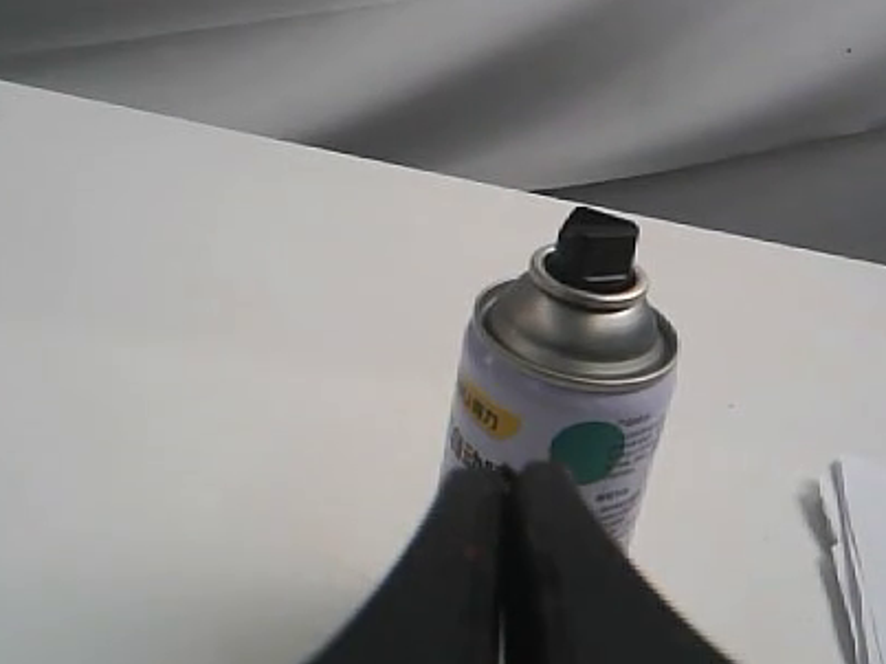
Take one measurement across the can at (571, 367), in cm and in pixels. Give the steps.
Real size: about 5.7 cm
Endpoints: (463, 336), (668, 395)
Apparent size = sqrt((668 - 463)^2 + (395 - 336)^2) = 213 px
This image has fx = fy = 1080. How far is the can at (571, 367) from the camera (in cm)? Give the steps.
Distance from the camera = focal length * real size / apparent size = 1080 * 5.7 / 213 = 28.9 cm
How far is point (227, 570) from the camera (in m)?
0.374
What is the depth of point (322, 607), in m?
0.366
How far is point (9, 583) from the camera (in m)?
0.356
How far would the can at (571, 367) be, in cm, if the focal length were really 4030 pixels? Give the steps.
Distance from the camera = focal length * real size / apparent size = 4030 * 5.7 / 213 = 107.8 cm
